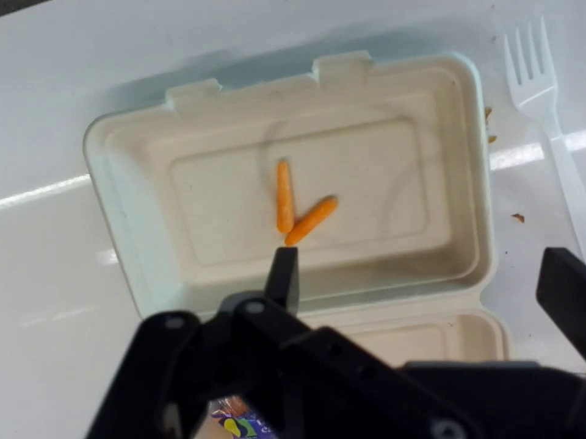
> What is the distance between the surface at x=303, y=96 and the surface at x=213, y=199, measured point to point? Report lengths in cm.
Roughly 9.3 cm.
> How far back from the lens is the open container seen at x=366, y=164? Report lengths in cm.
Maybe 28.3 cm.
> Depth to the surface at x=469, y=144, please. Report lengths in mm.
247 mm or so.
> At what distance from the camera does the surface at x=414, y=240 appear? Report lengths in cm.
It's 29.4 cm away.
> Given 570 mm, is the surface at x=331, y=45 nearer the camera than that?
yep
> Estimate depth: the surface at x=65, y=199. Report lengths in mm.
Close to 322 mm.
